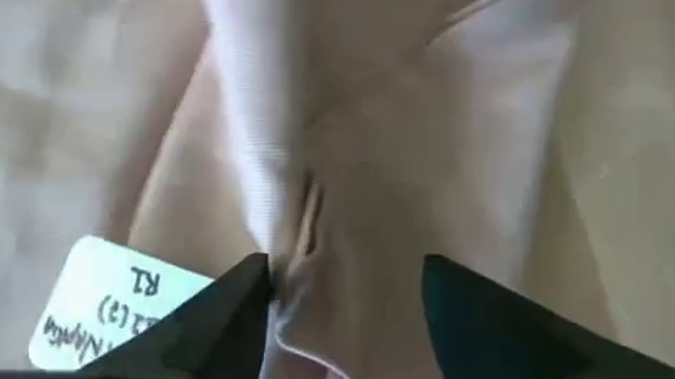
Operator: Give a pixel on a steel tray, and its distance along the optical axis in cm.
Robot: not visible
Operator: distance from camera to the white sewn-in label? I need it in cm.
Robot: 11.5 centimetres
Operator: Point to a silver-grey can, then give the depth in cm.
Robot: not in the image
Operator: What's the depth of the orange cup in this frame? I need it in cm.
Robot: not in frame
